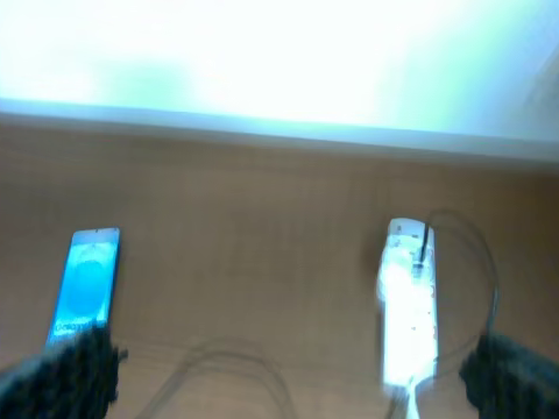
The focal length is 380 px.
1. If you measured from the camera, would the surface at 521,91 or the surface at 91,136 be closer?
the surface at 521,91
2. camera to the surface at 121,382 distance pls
0.493m
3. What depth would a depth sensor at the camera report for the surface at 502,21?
0.467m
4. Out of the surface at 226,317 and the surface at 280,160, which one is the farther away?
the surface at 280,160
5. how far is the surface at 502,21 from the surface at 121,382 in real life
0.674m
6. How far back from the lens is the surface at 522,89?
0.551m
